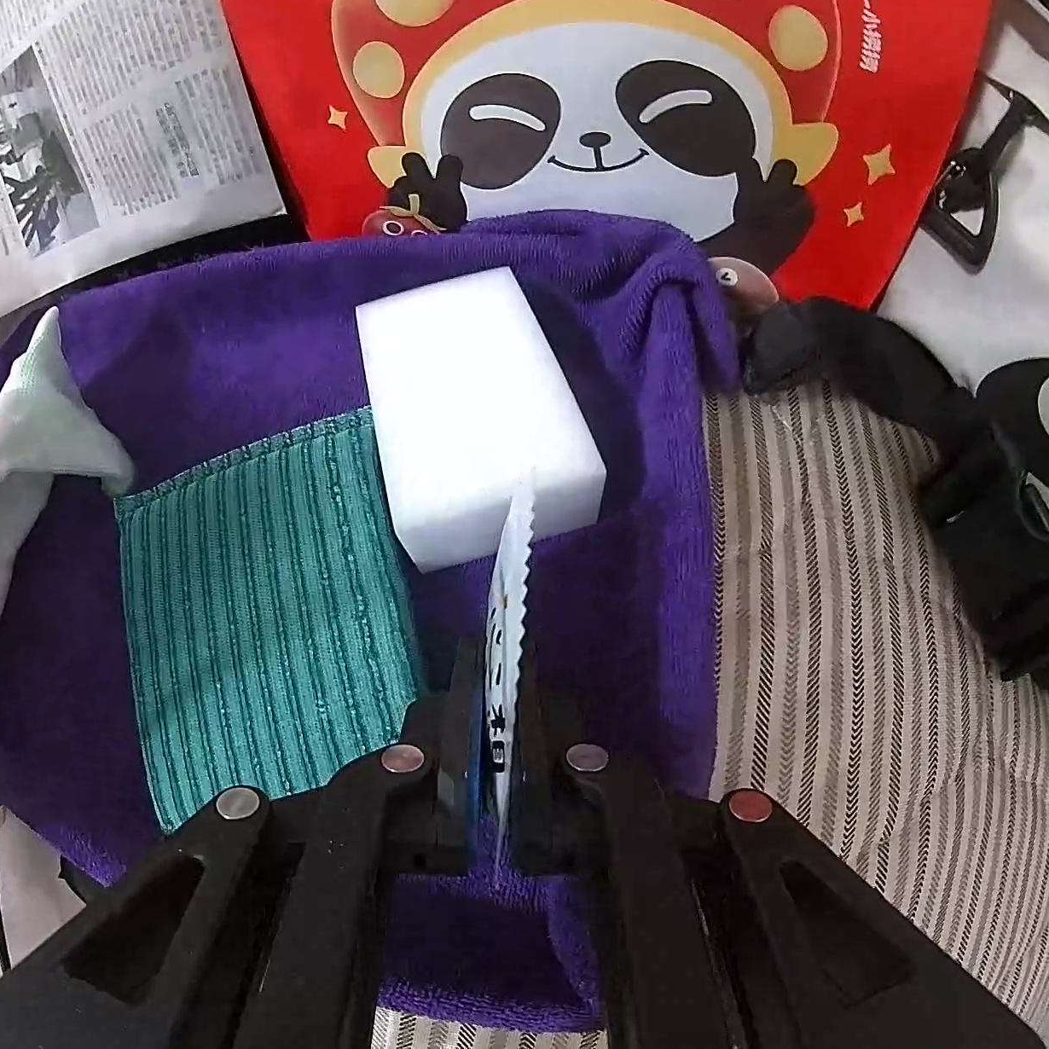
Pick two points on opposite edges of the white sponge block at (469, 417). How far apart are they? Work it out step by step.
Actual span ≈ 5.0 cm
Edge pixels: (377, 445), (569, 387)
Apparent span = √((569 − 377)² + (445 − 387)²) = 201 px
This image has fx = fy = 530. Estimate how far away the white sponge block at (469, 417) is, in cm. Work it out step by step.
Distance from the camera = focal length × actual span ÷ apparent span = 530 × 5.0 ÷ 201 = 13.2 cm
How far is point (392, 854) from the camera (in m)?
0.07
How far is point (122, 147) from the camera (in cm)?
12.9
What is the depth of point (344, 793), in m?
0.07
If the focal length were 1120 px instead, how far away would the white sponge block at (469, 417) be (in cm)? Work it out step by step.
Distance from the camera = focal length × actual span ÷ apparent span = 1120 × 5.0 ÷ 201 = 27.9 cm
